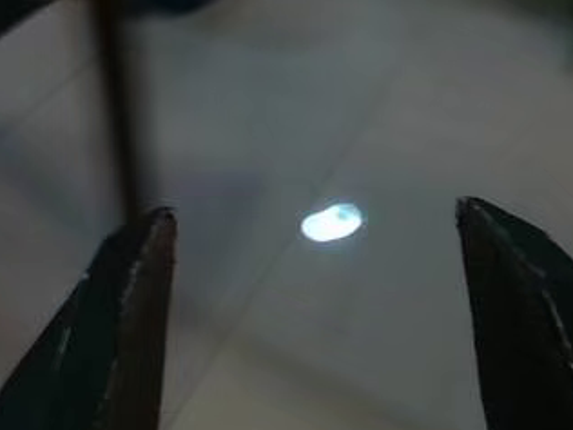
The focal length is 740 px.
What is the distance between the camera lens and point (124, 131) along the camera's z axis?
0.801 m

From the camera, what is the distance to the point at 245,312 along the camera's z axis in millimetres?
1040

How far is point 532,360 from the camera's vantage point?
8.6 centimetres

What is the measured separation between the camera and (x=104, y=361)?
3.00 inches

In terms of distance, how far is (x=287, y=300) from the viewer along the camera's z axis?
1058 millimetres

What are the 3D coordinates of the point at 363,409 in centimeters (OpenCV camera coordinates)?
(9.3, 23.6, 94.8)

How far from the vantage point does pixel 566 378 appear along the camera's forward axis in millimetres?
79

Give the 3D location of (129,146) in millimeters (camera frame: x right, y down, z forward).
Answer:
(-173, -76, 814)

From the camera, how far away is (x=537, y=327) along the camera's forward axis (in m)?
0.083

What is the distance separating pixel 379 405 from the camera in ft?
3.125

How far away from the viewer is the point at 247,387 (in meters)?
0.956

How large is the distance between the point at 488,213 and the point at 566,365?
0.124ft

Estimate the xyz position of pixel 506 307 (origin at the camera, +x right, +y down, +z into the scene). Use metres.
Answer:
(0.026, 0.011, 0.091)
